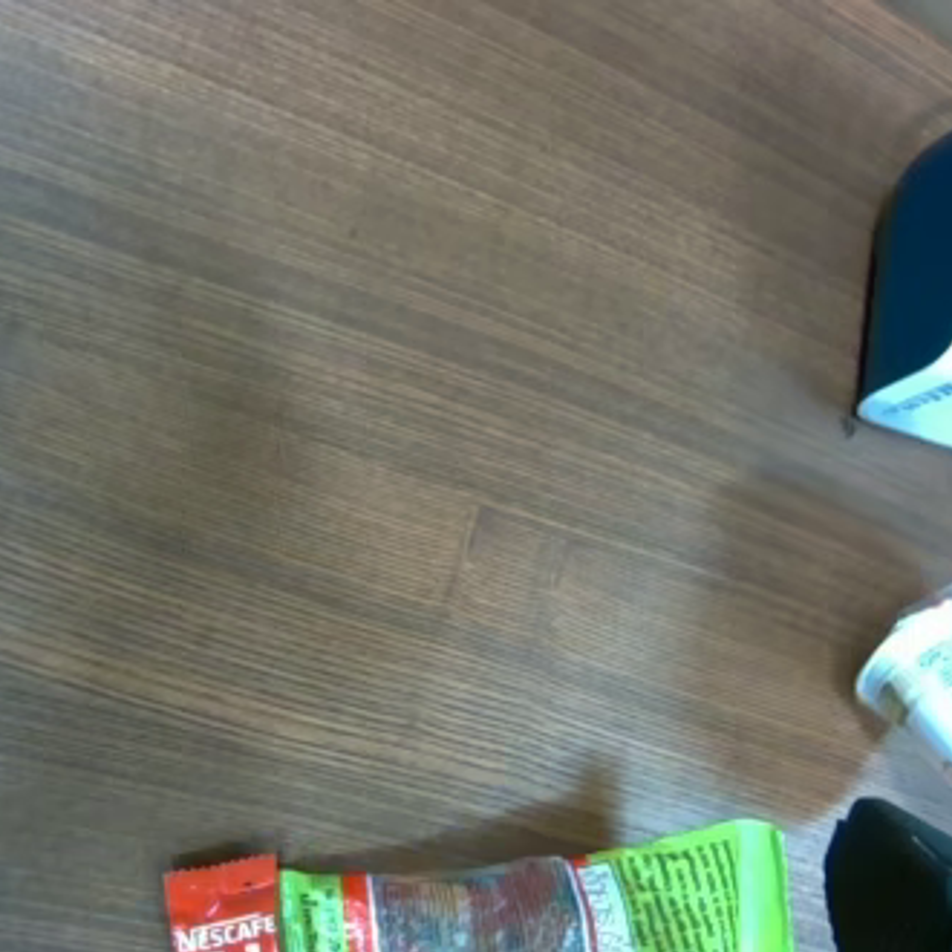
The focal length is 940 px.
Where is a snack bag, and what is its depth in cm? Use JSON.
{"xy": [618, 941], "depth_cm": 28.6}
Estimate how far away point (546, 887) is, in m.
0.30
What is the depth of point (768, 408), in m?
0.38
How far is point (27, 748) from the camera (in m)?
0.28
